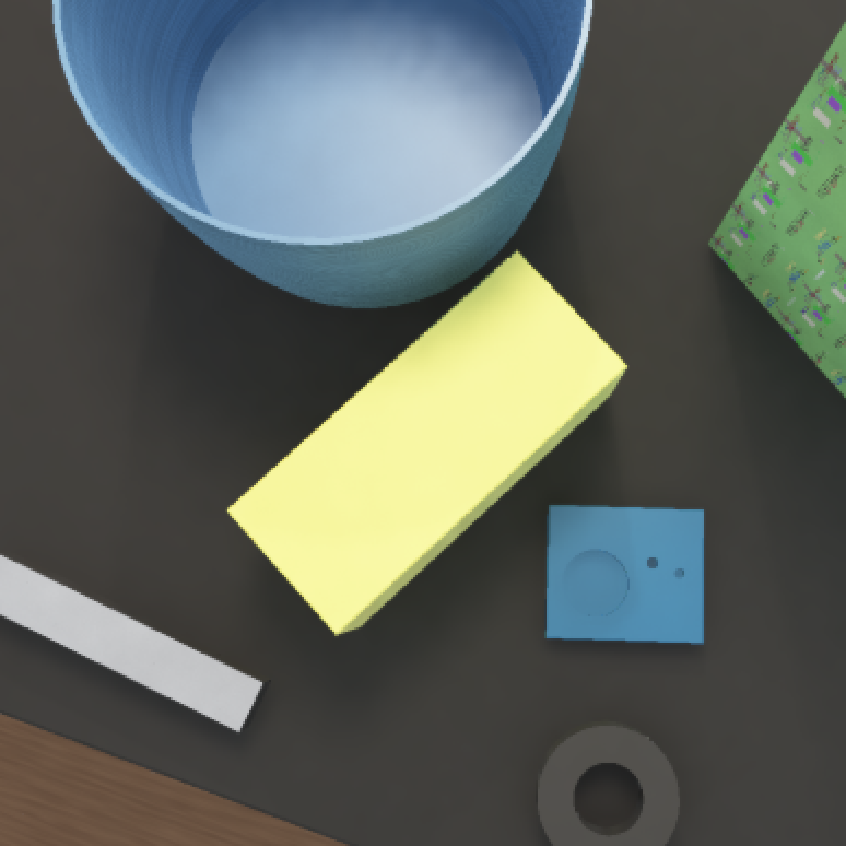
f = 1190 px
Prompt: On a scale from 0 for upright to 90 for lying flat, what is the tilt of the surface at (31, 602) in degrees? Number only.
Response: 90

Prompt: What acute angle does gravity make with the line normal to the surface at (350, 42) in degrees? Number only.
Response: 0

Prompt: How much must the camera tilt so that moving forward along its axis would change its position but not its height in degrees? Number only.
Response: 82

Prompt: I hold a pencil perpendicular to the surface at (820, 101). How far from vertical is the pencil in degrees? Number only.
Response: 90

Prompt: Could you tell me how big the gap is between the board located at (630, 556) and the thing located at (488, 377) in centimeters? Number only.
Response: 1.9

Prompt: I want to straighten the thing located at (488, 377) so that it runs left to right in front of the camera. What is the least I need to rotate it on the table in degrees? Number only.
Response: 42

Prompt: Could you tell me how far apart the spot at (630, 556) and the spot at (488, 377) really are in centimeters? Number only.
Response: 12.4

